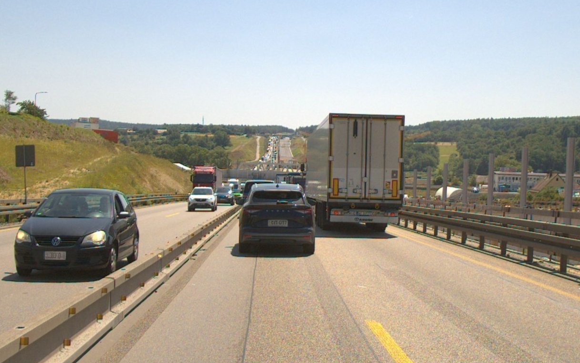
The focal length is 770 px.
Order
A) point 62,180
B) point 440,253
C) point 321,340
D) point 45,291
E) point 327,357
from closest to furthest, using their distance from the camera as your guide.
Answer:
point 327,357 → point 321,340 → point 45,291 → point 440,253 → point 62,180

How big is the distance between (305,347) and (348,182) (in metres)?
18.6

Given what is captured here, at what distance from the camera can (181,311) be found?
957 cm

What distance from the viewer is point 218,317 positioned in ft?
30.2

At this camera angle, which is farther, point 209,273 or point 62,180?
point 62,180

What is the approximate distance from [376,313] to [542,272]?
21.4ft

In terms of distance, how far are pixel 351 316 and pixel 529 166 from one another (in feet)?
84.2

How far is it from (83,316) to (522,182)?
1116 inches

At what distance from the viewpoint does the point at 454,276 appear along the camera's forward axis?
13924 mm

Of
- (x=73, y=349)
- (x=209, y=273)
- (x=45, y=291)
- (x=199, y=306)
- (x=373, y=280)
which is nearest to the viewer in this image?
(x=73, y=349)

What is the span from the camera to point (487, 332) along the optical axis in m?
8.42

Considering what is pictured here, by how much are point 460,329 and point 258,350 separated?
261 cm

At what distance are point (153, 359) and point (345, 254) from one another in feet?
37.3

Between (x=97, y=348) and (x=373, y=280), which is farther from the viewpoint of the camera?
(x=373, y=280)

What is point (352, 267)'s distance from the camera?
1517cm

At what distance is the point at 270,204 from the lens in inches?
684

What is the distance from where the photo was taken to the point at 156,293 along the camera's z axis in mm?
11228

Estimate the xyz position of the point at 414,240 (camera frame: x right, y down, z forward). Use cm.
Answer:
(378, 172, 2344)

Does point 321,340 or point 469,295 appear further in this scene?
point 469,295

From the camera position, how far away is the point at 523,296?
11532 mm

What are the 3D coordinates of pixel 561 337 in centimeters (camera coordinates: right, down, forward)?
(291, 159, 823)

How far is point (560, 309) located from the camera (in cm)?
1034

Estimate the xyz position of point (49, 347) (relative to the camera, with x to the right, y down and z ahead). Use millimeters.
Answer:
(-1911, 1262, 6119)
